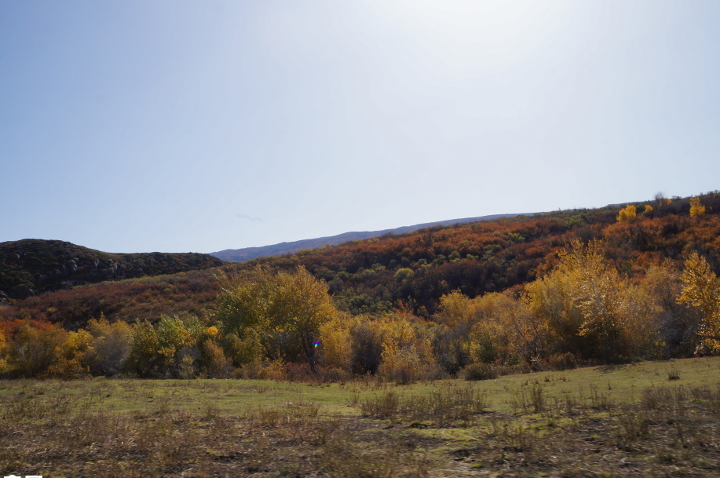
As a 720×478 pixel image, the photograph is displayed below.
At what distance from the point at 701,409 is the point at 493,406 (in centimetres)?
412

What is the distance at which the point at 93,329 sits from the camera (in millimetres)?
31131

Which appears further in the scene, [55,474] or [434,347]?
[434,347]

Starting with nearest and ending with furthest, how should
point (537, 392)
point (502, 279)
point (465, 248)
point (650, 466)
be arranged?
point (650, 466)
point (537, 392)
point (502, 279)
point (465, 248)

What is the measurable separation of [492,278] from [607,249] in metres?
13.4

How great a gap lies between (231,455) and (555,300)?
21284 mm

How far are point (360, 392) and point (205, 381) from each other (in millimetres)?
7678

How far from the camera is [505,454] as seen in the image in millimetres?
6454

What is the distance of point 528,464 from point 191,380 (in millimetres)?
17361

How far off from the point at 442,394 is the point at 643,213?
67.0 m

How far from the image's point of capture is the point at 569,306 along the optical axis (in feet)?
75.6

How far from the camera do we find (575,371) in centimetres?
1861

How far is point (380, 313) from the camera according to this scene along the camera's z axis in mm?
46029

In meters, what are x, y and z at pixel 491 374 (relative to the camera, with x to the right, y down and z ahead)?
(6.14, 6.32, 19.58)

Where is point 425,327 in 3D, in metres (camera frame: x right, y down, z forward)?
(5.68, 7.63, 36.21)

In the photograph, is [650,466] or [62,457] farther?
[62,457]

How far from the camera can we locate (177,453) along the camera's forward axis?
6721 mm

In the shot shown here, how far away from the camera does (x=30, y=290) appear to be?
58.7m

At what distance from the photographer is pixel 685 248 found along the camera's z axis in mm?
44578

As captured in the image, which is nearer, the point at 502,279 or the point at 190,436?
the point at 190,436

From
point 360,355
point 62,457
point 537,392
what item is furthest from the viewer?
point 360,355

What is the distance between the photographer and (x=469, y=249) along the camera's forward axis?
209 feet

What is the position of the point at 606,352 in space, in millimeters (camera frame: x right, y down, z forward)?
(12988, 6004, 22018)
